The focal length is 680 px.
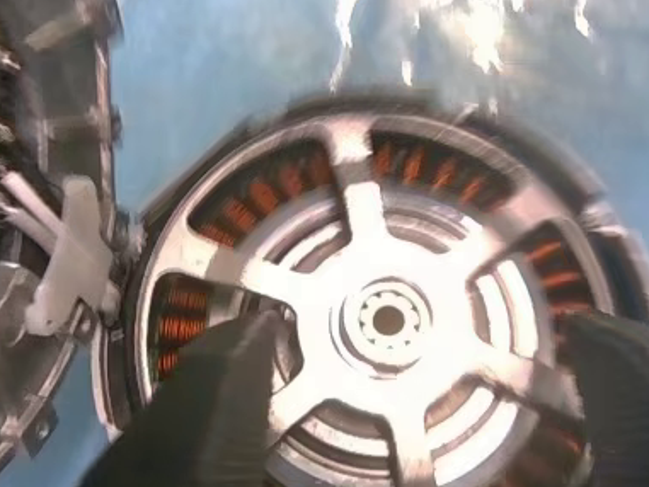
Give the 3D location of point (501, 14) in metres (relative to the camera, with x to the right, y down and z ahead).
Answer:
(0.058, -0.074, 0.218)

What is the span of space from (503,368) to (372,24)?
5.12 inches

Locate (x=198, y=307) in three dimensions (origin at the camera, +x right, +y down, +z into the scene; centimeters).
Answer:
(-2.3, 1.2, 12.6)

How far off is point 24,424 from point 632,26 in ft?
0.713

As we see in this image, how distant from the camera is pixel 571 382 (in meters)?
0.118

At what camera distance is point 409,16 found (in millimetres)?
214

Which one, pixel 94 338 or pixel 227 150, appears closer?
pixel 94 338

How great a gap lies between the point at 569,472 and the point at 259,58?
0.469 feet

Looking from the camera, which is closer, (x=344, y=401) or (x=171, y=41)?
(x=344, y=401)

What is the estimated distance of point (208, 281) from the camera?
128 mm

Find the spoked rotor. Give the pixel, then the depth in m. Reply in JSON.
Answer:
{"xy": [385, 319], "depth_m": 0.126}

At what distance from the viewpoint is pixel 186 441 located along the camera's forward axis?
69 millimetres

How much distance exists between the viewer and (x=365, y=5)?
21.4 cm

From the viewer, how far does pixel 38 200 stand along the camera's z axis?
94mm

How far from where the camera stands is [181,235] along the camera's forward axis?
129 mm

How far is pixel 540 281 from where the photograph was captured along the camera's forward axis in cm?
12.5

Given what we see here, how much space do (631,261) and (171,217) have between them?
86 millimetres

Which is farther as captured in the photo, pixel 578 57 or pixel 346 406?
pixel 578 57
